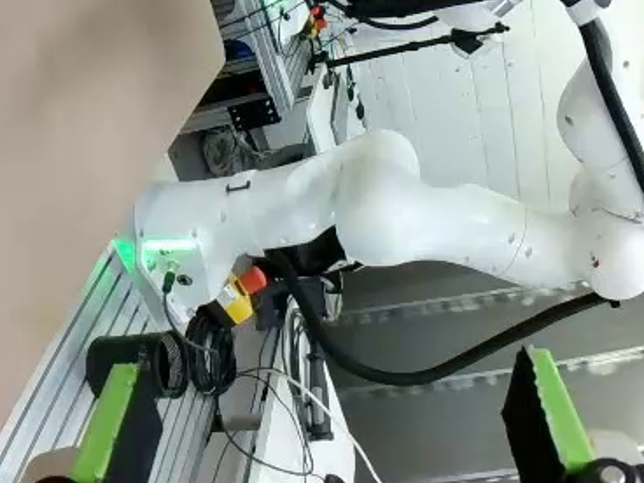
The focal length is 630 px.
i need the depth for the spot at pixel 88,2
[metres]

That's 0.55 m.

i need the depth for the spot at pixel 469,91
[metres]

That's 3.40 m.

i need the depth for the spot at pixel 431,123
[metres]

That's 3.53 m.

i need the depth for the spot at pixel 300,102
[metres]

That's 2.13 m.

